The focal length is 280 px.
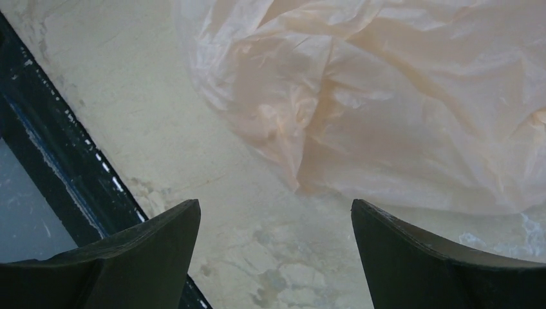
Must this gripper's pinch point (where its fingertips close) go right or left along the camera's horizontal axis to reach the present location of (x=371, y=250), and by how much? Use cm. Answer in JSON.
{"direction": "right", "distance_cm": 4.1}

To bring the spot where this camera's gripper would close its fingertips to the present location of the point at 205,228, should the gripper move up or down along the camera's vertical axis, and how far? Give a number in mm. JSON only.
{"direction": "down", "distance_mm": 44}

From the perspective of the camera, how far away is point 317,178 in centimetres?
23.0

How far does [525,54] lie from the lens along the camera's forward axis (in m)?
0.170

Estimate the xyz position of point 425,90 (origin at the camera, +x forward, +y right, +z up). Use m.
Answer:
(0.191, 0.101, 0.047)

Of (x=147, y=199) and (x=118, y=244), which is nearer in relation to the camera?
(x=118, y=244)

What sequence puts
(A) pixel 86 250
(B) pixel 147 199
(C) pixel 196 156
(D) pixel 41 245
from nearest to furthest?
(A) pixel 86 250
(C) pixel 196 156
(B) pixel 147 199
(D) pixel 41 245

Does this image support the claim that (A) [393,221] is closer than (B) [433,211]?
Yes

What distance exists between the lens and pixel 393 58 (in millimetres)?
190

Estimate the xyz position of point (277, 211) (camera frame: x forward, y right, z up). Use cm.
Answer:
(24.9, 0.0, -4.7)

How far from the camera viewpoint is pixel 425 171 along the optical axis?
7.99 inches

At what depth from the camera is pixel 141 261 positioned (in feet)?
0.279

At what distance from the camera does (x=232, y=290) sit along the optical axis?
285 mm

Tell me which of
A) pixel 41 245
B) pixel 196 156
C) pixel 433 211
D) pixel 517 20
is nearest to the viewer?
pixel 517 20

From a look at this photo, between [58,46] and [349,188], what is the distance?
0.327 meters

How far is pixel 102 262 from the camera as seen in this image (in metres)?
0.067

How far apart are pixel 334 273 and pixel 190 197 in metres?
0.153

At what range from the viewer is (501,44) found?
0.173 meters

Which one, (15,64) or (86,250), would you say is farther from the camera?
(15,64)

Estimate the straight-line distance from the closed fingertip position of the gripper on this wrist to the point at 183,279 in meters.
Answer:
0.055

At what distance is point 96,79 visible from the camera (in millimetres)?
284

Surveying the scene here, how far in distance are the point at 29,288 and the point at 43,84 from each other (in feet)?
1.151

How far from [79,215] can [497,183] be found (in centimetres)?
41.1

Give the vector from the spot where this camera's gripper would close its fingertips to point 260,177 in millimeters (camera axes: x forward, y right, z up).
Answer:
(99, -14, 9)

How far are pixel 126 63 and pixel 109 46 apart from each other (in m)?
0.026

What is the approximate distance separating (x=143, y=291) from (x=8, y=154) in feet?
1.282

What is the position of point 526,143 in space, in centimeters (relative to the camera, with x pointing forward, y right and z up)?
(18.0, 16.1, 1.0)
